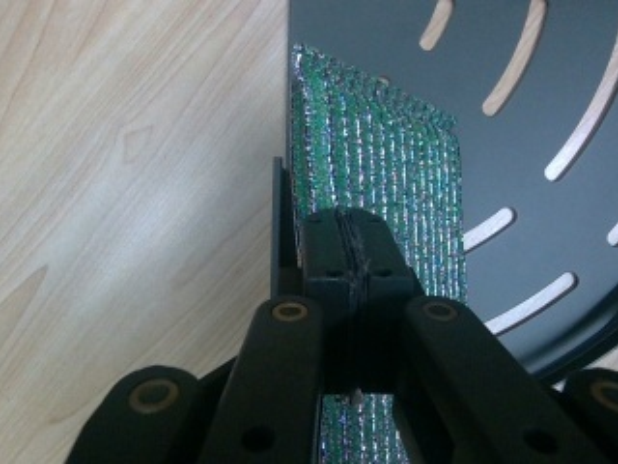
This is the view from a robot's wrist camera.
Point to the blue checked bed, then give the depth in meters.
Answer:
I can't spot any blue checked bed.
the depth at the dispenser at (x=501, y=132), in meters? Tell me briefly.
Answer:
This photo doesn't show any dispenser.
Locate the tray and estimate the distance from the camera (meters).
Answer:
(x=530, y=136), 0.188 metres
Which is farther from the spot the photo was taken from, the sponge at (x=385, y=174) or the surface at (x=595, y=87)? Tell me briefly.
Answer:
The surface at (x=595, y=87) is further away.
